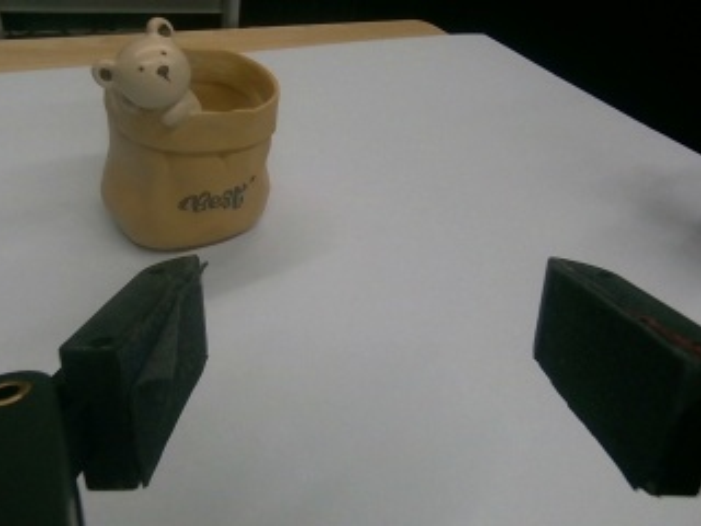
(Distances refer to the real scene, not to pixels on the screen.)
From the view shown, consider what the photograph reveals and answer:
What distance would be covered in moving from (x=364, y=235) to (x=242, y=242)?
0.074m

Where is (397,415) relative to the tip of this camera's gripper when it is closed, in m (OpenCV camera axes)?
(0.017, 0.058, 0.093)

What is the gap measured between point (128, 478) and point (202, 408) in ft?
0.404

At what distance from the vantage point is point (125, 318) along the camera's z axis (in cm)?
7.1

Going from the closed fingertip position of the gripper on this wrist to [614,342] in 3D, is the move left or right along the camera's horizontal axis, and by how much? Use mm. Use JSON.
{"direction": "right", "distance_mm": 40}

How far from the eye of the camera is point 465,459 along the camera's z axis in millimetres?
202

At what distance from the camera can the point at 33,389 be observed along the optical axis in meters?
0.060

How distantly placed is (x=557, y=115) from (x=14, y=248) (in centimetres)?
49.4

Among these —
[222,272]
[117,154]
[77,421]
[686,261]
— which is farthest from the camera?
[686,261]

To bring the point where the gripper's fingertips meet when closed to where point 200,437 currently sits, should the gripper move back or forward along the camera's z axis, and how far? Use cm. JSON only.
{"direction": "forward", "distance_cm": 6.4}

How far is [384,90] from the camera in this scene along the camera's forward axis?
0.444 m

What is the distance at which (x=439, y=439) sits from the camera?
0.205 metres

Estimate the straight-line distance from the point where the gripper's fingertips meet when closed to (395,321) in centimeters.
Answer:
13.5

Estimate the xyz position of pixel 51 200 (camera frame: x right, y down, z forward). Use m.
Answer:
(-0.159, -0.033, 0.243)

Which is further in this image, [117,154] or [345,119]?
[345,119]

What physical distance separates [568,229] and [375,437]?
0.764 feet

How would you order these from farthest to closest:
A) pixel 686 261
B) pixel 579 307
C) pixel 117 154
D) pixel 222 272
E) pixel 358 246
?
pixel 686 261, pixel 358 246, pixel 222 272, pixel 117 154, pixel 579 307

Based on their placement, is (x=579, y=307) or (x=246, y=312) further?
(x=246, y=312)

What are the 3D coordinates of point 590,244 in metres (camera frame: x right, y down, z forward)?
(0.169, -0.013, 0.344)

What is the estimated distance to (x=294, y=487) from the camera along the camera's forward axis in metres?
0.174

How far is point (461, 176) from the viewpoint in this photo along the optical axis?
1.205ft

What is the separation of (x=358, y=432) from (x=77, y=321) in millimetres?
129

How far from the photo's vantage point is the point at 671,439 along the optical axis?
0.071 metres

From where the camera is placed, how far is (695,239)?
0.384 meters

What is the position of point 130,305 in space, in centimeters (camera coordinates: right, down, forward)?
(-3.6, 0.7, 7.5)

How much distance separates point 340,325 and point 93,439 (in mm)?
172

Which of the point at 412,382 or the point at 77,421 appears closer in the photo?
the point at 77,421
